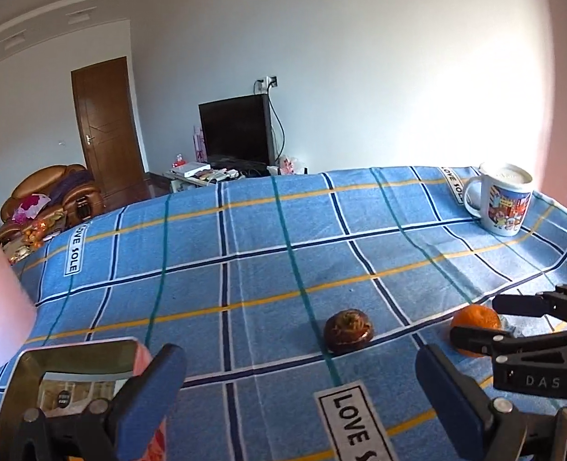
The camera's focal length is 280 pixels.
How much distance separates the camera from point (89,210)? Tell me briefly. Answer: Around 250.7cm.
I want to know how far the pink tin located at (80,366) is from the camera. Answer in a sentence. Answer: The depth is 17.6cm.
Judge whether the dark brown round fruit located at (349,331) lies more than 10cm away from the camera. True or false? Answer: True
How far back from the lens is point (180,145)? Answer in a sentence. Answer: I'd estimate 282.8cm.
